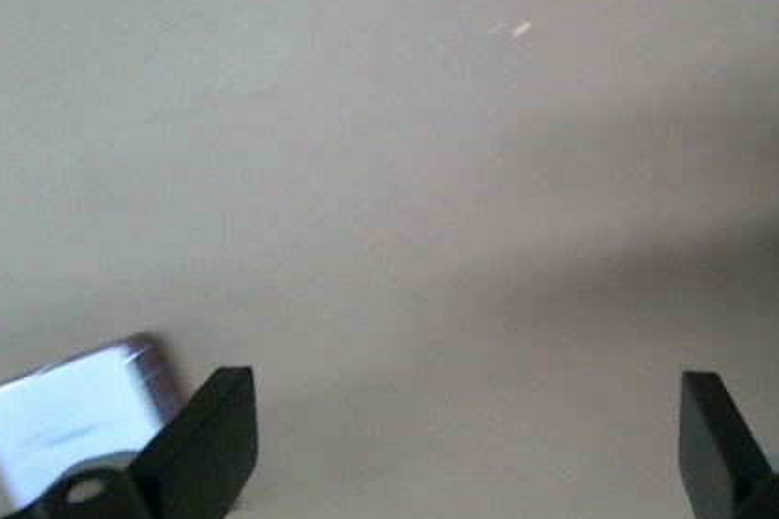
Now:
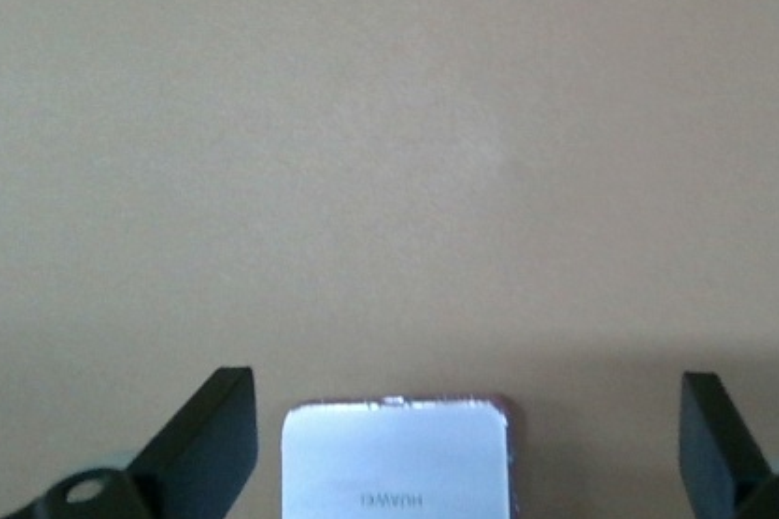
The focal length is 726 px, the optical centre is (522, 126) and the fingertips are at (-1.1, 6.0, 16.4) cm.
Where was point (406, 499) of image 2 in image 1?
[77, 433]
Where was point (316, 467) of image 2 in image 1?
[11, 431]
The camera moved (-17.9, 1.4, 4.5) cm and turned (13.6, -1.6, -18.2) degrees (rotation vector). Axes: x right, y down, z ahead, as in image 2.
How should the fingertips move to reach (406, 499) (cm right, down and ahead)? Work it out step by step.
Match in image 1: (77, 433)
Lens distortion: small
Corrected for the turn = (77, 433) rotated by (-13.6, 1.6, 18.2) degrees = (-53, 473)
Parallax in x = -53 - 406 = -459 px
Pixels from centre = -53 - 522 = -575 px
Depth = (focal length × move right - pixels from centre × move ahead) / parallax = (726 × (-17.9) - (-575) × 4.5) / (-459) = (-12995.4 - (-2587.5)) / (-459) = -10407.9 / (-459) = 22.7 cm
Right of the camera ≈ -3.7 cm
Down from the camera ≈ 11.8 cm
Offset = (right, down, depth) - fingertips = (-3.7, 11.8, 22.7) - (-1.1, 6.0, 16.4) = (-2.6, 5.8, 6.3) cm
Would closing now pinch that exact spot? no
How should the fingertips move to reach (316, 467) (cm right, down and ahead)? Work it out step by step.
Match in image 1: (11, 431)
Lens distortion: small
Corrected for the turn = (11, 431) rotated by (-13.6, 1.6, 18.2) degrees = (-116, 447)
Parallax in x = -116 - 316 = -432 px
Pixels from centre = -116 - 522 = -638 px
Depth = (focal length × move right - pixels from centre × move ahead) / parallax = (726 × (-17.9) - (-638) × 4.5) / (-432) = (-12995.4 - (-2871)) / (-432) = -10124.4 / (-432) = 23.4 cm
Right of the camera = (x - centre x) × depth / focal length = (316 - 522) × 23.4 / 726 = -6.6 cm
Down from the camera = (y - centre y) × depth / focal length = (467 - 126) × 23.4 / 726 = 11.0 cm
Offset = (right, down, depth) - fingertips = (-6.6, 11.0, 23.4) - (-1.1, 6.0, 16.4) = (-5.5, 5.0, 7.0) cm
Would closing now pinch that exact spot? no
